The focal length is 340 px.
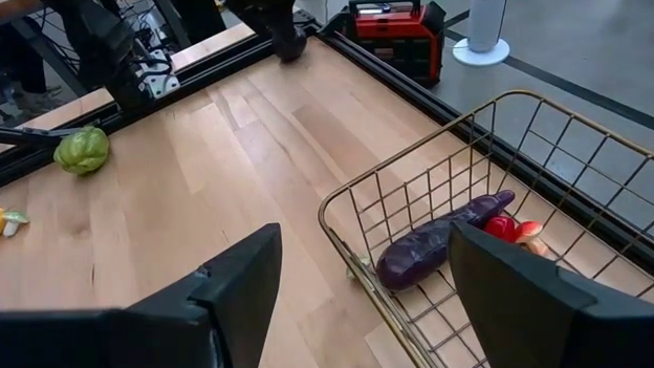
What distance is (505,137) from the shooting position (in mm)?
1475

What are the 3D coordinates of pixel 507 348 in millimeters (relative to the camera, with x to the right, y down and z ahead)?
(41, 37, 76)

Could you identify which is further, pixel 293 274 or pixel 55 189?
pixel 55 189

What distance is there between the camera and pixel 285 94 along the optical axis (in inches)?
22.88

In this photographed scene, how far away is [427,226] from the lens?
1.118 ft

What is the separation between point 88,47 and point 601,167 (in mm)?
1627

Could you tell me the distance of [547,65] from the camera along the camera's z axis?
69.16 inches

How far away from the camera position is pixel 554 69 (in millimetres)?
1722

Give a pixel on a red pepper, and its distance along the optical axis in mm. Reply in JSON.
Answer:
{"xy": [508, 228], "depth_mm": 334}

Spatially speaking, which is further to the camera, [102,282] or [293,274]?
[102,282]

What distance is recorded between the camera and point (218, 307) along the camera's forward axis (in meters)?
0.063

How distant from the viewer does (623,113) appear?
1.469 m

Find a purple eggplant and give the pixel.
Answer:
(444, 241)

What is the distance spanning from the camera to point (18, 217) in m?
0.491

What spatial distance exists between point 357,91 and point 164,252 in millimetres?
363

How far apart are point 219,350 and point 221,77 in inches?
26.00

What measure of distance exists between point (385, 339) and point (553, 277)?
27.1 cm

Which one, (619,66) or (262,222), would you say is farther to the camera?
(619,66)

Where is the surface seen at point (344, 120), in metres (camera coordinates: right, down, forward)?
(0.026, -0.095, 0.510)
